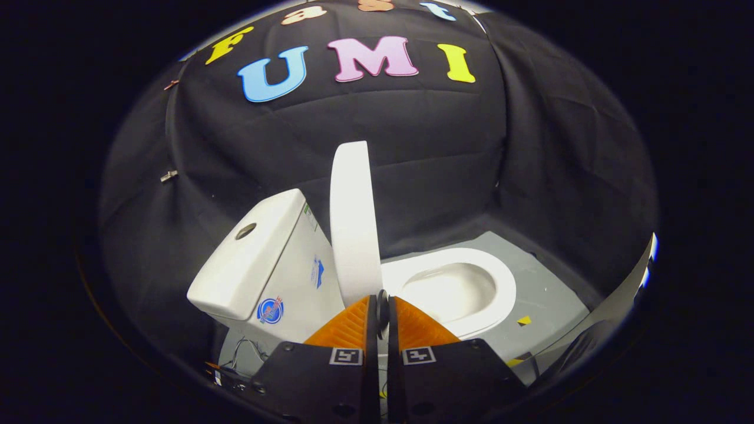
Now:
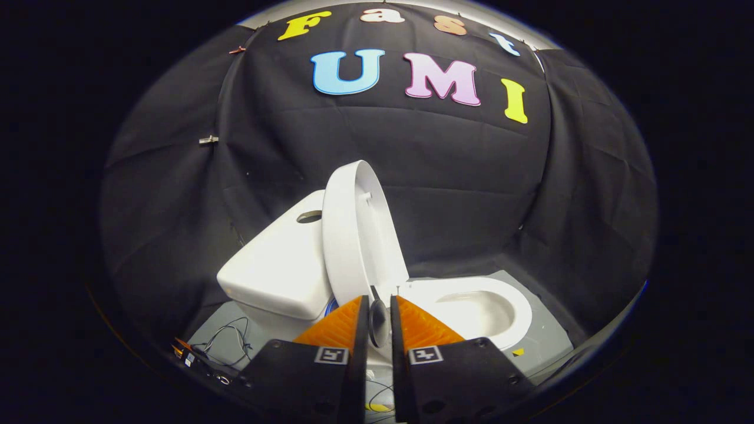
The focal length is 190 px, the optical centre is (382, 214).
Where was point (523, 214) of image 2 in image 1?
[496, 173]
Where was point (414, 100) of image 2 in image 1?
[347, 85]
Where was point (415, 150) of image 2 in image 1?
[359, 132]
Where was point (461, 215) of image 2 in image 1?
[427, 186]
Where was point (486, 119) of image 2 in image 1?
[428, 85]
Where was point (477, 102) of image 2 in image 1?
[414, 71]
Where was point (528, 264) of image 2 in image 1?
[514, 222]
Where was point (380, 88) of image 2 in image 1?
[310, 82]
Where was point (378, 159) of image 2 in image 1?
[325, 150]
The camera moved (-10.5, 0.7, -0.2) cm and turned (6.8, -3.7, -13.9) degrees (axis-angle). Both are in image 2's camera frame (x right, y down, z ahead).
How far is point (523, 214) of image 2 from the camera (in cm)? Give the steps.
In image 1: (496, 173)
Lens distortion: too large to triangulate
Depth by eye ≈ 96.3 cm
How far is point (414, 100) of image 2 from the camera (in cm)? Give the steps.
In image 1: (347, 85)
Lens distortion: too large to triangulate
Depth by eye ≈ 65.5 cm
